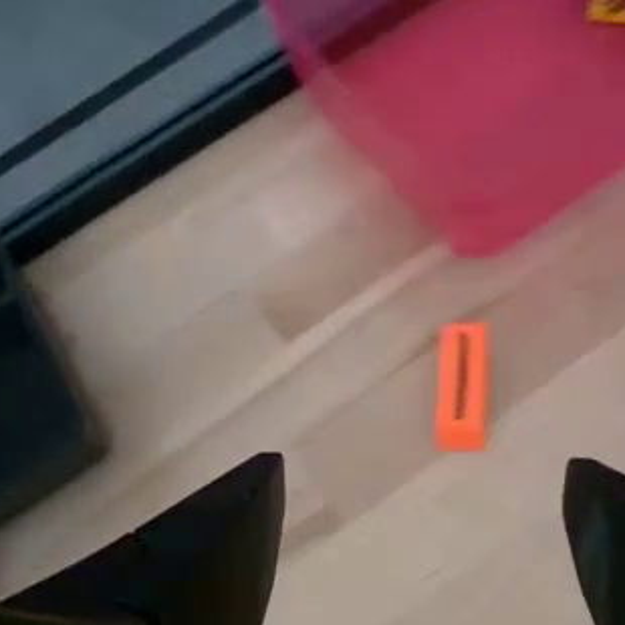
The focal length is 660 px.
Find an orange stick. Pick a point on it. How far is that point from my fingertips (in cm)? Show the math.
Where the fingertips would meet: at (421, 483), depth ≈ 11.0 cm
Orange stick: at (464, 335), depth ≈ 30.9 cm
Forward = object depth - fingertip depth = 30.9 - 11.0 = 19.9 cm
Right of the fingertips ≈ 3.9 cm
Down from the fingertips ≈ -3.5 cm
Distance = sqrt(forward^2 + right^2 + down^2) = sqrt(19.9^2 + 3.9^2 + (-3.5)^2) = 20.6 cm
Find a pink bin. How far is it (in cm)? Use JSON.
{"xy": [496, 97], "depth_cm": 37.2}
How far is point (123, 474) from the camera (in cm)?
32.0
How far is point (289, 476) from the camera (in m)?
0.305
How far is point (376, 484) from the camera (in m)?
0.296
